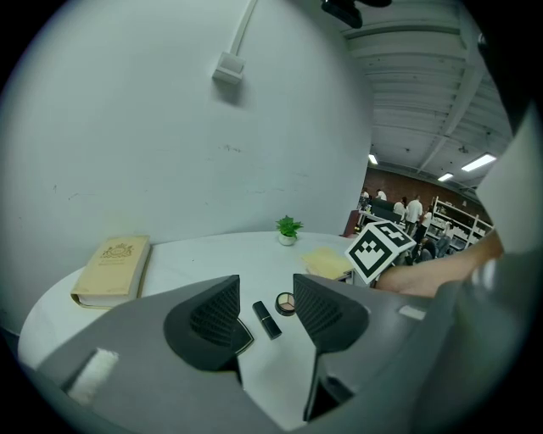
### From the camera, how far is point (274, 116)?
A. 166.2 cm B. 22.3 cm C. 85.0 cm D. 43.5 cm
D

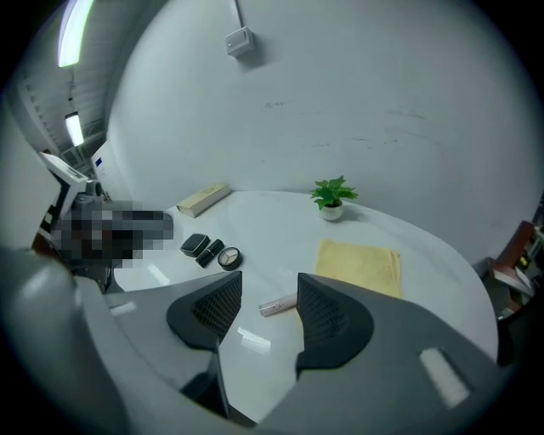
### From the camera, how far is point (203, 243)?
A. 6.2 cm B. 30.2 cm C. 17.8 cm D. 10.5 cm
B

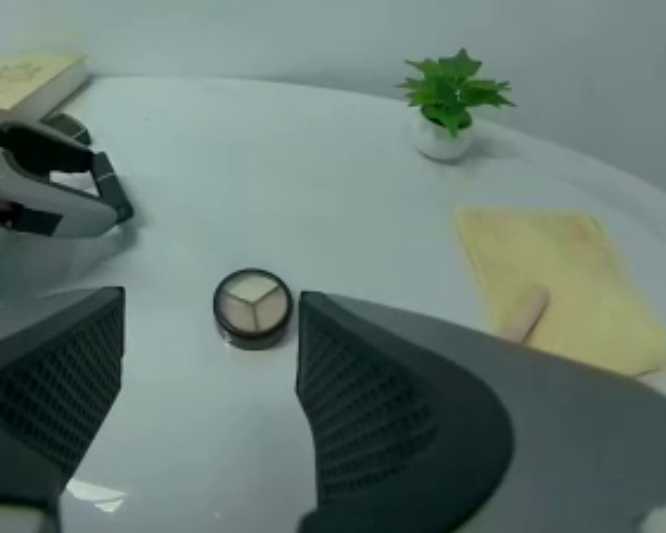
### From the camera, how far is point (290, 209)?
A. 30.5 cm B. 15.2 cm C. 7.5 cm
A

